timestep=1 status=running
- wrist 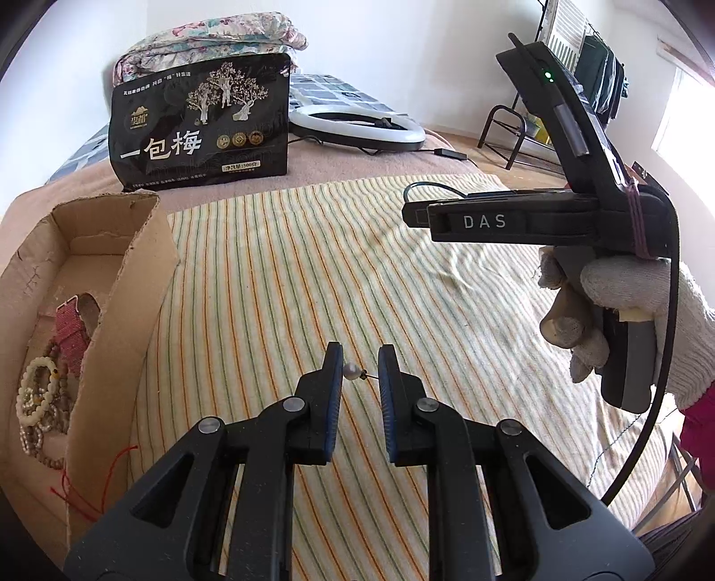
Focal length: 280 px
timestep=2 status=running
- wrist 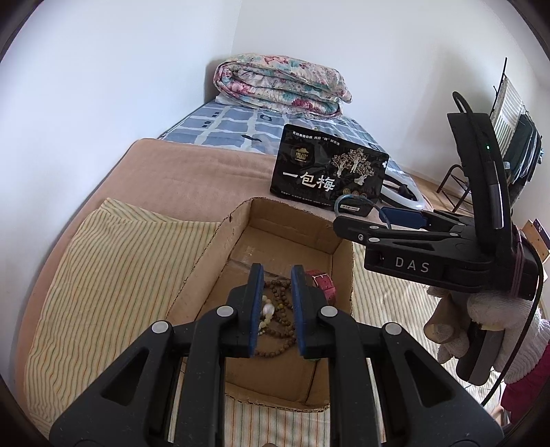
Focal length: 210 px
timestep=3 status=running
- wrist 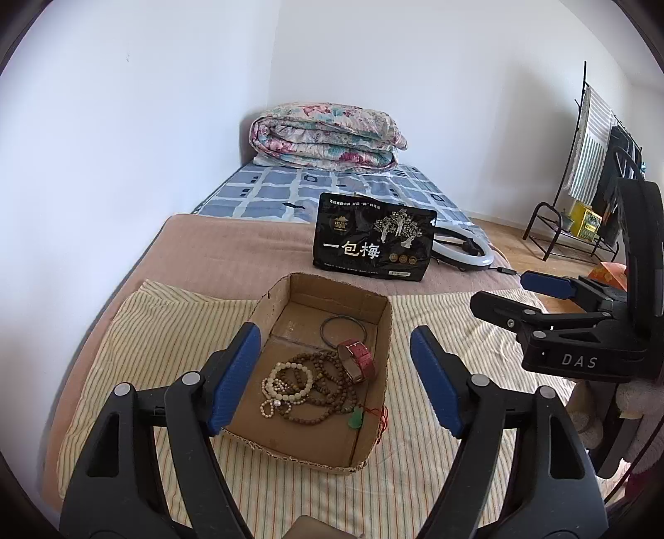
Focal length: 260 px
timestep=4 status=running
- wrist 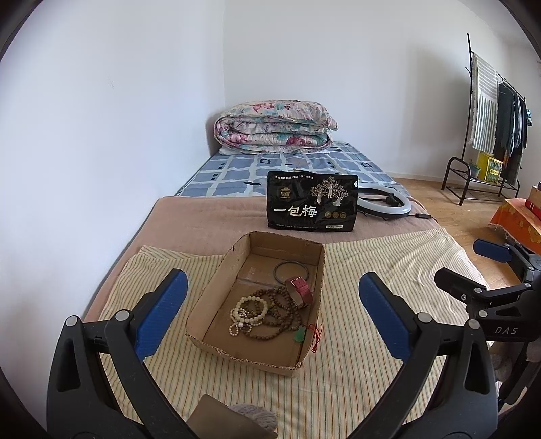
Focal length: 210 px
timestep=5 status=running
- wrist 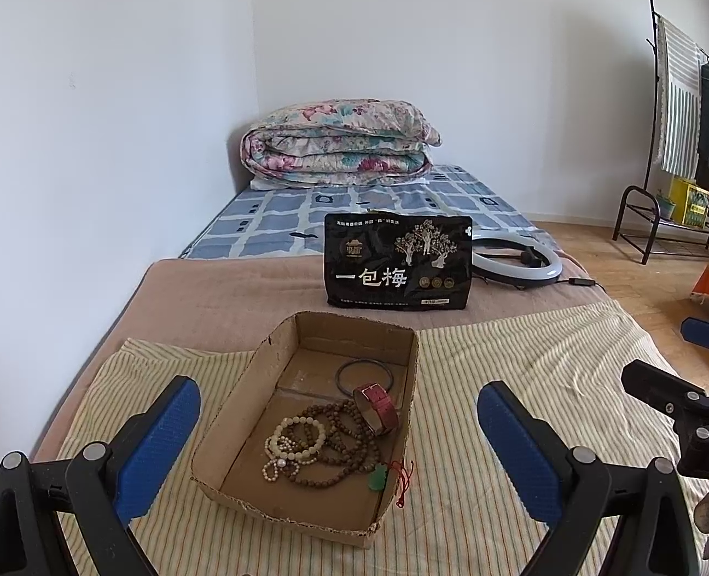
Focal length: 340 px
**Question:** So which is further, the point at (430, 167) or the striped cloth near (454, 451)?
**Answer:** point at (430, 167)

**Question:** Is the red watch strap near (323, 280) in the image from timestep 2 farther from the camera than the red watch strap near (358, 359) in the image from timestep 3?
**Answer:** no

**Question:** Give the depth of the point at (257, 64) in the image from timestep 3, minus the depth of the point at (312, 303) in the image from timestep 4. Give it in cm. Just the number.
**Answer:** 65.1

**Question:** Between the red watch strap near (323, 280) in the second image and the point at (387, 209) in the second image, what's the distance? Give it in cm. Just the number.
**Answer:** 11.0

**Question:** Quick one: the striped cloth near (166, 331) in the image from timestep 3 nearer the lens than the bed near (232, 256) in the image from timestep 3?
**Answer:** yes

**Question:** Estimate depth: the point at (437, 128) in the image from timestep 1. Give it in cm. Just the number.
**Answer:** 171.4

